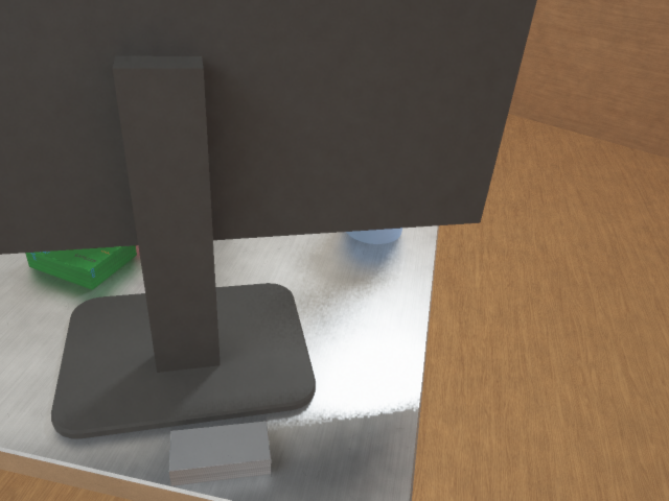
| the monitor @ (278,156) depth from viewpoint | 44.9 cm. |
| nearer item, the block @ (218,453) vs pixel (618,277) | The block @ (218,453). |
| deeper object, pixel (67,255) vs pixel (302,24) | Pixel (67,255). |
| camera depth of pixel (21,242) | 44.3 cm. |
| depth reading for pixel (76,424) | 46.5 cm. |
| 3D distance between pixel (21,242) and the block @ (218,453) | 21.9 cm. |
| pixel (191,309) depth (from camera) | 48.3 cm. |
